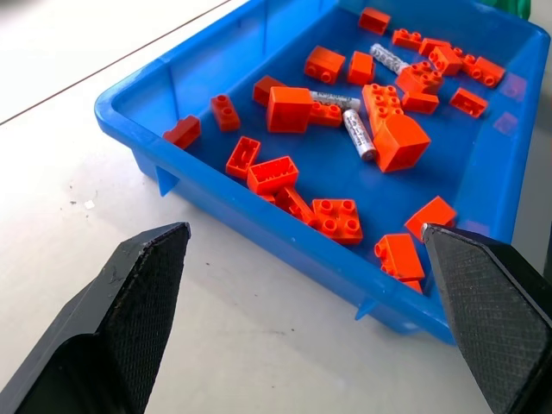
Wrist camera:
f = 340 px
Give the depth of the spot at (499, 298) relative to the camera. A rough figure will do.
7 centimeters.

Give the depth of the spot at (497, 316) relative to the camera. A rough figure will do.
7 centimeters.

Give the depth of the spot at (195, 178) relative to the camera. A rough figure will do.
16 centimeters.

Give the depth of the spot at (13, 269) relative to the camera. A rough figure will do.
18 centimeters.

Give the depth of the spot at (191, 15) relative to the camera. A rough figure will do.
31 centimeters.

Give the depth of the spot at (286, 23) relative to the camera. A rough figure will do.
30 centimeters.

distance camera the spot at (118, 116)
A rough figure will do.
17 centimeters.

